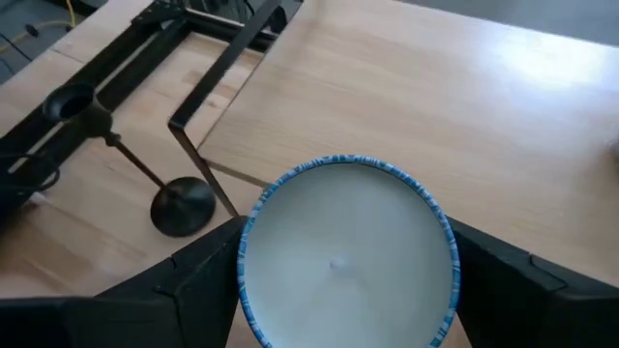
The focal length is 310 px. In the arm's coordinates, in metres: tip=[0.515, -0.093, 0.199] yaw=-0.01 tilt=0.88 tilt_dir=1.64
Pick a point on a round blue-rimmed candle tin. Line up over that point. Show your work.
Round blue-rimmed candle tin: at (345, 256)
Spot straight below the gripper: (344, 227)
Offset right in the picture ≈ 0.000 m
Offset up in the picture ≈ -0.015 m
Picture right, in the arm's axes = (cos(yaw), sin(yaw)) = (cos(-0.01), sin(-0.01)) = (1.000, -0.010)
Picture up, in the arm's axes = (-sin(yaw), cos(yaw)) = (0.010, 1.000)
Move = offset right × picture right + offset up × picture up = 0.000 × (1.000, -0.010) + (-0.015) × (0.010, 1.000) = (0.000, -0.015) m
New position = tip + move = (0.515, -0.093) + (0.000, -0.015) = (0.515, -0.108) m
Distance to move = √(0.000² + (-0.015)²) = 0.015 m
Lined up before moving (within 0.02 m)? 0.015 < 0.02, so yes
